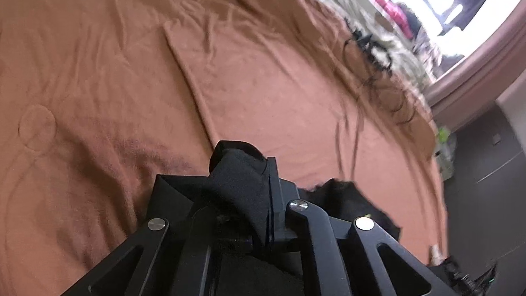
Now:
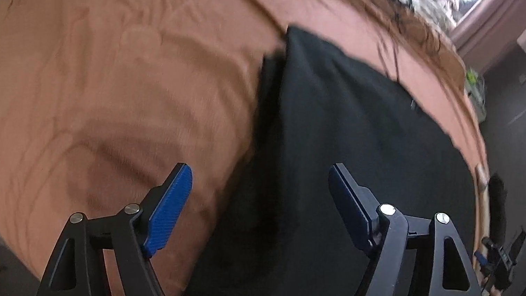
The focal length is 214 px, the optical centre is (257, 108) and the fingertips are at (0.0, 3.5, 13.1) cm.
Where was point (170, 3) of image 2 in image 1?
[78, 71]
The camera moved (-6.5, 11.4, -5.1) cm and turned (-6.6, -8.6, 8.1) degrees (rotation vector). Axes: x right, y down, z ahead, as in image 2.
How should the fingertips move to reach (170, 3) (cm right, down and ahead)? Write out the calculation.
Match in image 1: (78, 71)
Lens distortion: too large to triangulate
Depth ~ 26.7 cm
Right of the camera ~ -12.9 cm
Down from the camera ~ -15.4 cm
From the fingertips = (right, down, depth) - fingertips = (-12.9, -15.4, 26.7) - (0.0, 3.5, 13.1) = (-12.9, -18.9, 13.6) cm
Between the fingers? no
